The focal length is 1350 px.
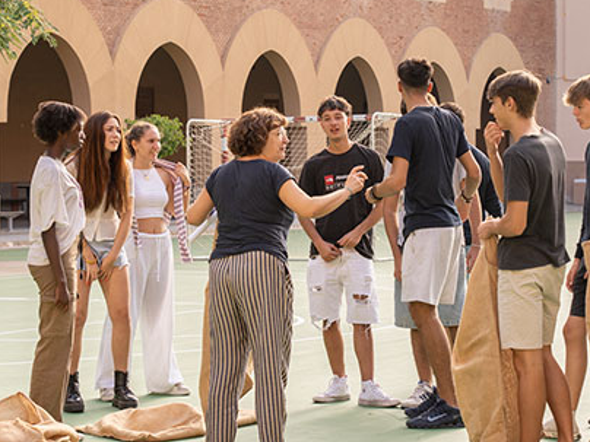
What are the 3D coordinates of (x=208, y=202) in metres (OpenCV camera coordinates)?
(-0.50, -0.11, 7.85)

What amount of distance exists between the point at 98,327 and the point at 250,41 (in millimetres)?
18874

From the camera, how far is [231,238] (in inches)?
297

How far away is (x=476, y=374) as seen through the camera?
731cm

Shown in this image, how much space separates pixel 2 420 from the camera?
7983 millimetres

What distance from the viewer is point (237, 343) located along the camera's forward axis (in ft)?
24.9

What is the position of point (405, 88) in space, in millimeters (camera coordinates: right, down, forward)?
(702, -847, 8577)

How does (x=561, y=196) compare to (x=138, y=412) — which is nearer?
(x=561, y=196)

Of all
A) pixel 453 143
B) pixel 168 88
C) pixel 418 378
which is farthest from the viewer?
pixel 168 88

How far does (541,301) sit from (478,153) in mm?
3109

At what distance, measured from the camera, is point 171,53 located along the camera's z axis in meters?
31.0

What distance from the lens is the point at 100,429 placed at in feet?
28.3

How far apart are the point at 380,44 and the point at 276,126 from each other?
2855 centimetres

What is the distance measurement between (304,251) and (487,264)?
59.8 ft

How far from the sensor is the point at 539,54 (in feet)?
139

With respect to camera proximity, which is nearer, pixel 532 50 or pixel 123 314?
pixel 123 314

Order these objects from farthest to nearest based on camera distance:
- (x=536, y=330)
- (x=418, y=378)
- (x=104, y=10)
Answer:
(x=104, y=10) > (x=418, y=378) > (x=536, y=330)

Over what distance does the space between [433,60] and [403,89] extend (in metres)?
29.9

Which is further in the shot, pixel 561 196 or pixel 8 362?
pixel 8 362

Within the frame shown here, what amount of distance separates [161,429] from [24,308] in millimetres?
7426

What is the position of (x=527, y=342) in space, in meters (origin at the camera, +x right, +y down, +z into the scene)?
(1.24, 0.64, 7.16)

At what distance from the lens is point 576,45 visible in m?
42.5

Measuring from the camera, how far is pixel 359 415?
921 cm
